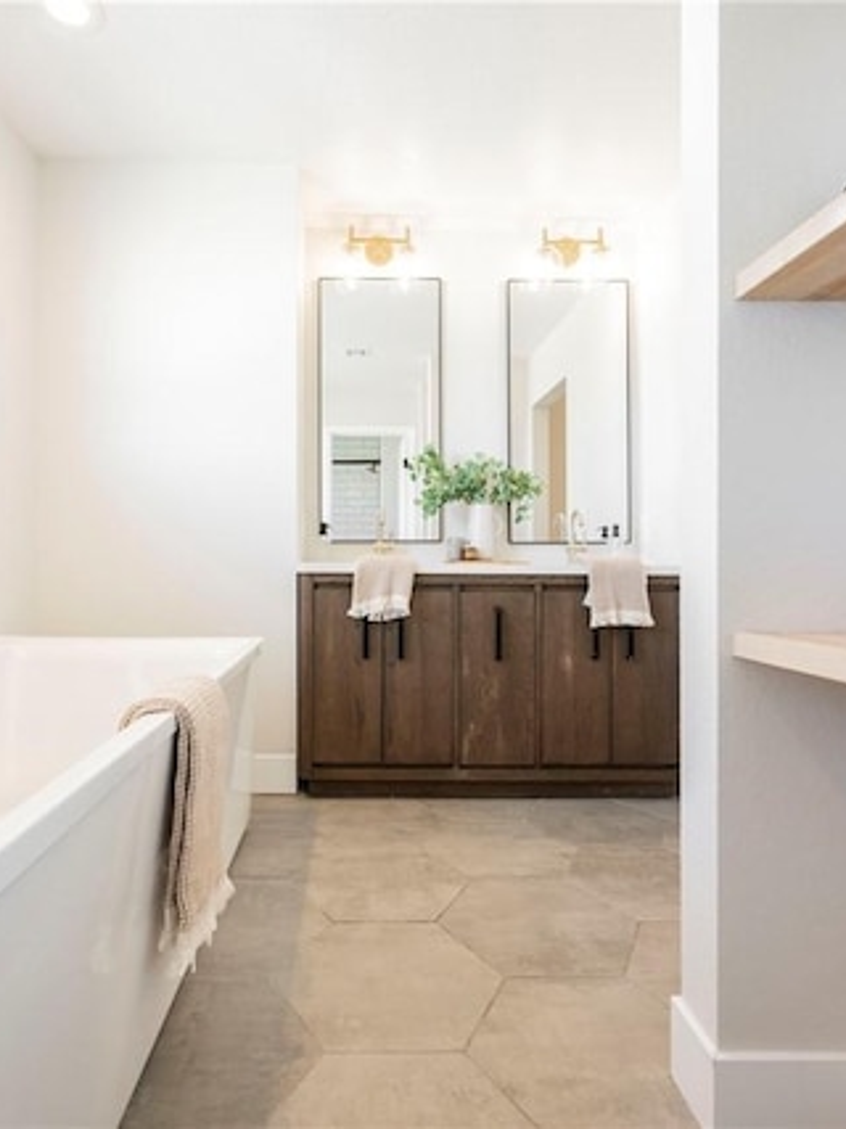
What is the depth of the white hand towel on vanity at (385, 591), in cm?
275.8
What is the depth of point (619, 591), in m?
2.730
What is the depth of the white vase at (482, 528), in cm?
341.4
